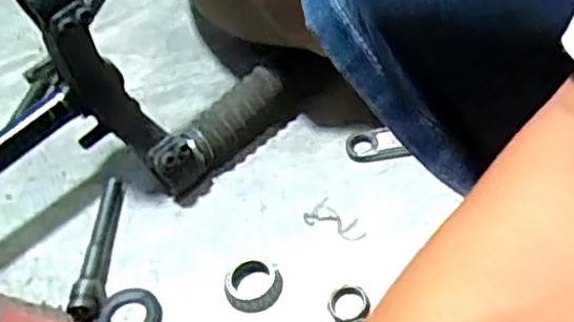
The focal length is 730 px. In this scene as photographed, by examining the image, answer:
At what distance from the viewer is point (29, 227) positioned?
69.1 cm

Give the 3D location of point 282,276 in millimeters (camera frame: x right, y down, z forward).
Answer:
(-2, 94, 615)

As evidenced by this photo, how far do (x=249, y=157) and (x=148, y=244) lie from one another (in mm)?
119

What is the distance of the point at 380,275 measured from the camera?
602 millimetres

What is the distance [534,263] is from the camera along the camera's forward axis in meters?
0.22

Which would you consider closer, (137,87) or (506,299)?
(506,299)

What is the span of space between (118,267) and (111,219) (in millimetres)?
53

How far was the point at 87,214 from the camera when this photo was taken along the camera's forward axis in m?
0.69

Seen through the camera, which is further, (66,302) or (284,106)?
(284,106)

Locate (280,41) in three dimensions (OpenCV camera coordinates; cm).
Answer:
(-0.5, -11.5, 69.9)

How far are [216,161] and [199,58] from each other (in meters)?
0.15

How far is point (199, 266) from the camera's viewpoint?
0.63 meters

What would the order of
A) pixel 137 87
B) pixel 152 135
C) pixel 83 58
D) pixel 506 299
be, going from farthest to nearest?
pixel 137 87 > pixel 152 135 > pixel 83 58 > pixel 506 299

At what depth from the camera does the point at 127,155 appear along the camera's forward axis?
0.73m

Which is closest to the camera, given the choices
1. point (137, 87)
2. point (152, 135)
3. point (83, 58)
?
point (83, 58)

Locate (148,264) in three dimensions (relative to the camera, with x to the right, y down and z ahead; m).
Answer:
(-0.112, 0.085, 0.641)

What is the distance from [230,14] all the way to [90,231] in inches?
8.95

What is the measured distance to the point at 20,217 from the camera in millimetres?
703

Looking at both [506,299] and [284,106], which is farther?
[284,106]

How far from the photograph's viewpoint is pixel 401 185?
25.92 inches

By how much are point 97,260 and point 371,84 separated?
41.8 cm

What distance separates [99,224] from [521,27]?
505mm

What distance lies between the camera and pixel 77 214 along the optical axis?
68.8 cm
